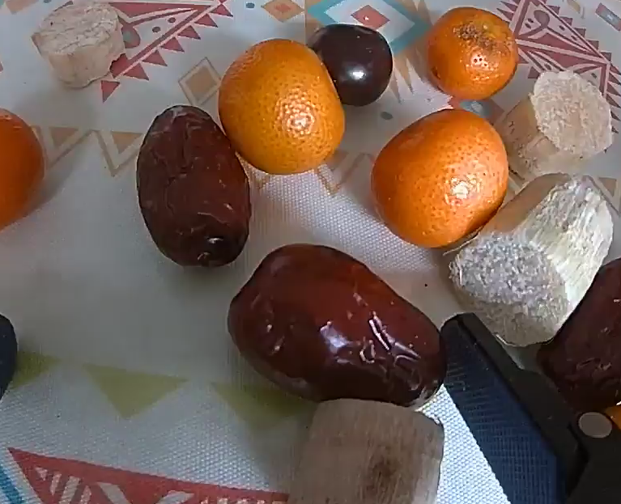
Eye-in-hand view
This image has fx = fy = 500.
Prompt: How much depth separates the surface at (375, 277) from the surface at (335, 141)?
Response: 25 millimetres

Prompt: How far do you reckon the surface at (74, 415) is from the surface at (410, 80)?
Response: 148 millimetres

Prompt: I'd like the distance from the camera to the surface at (487, 378).
Response: 92 millimetres

Prompt: does the surface at (74, 415) sit further than 230 millimetres away from the lens
Response: No

Prompt: Depth of the surface at (145, 44) from the viewer?
Response: 158 millimetres

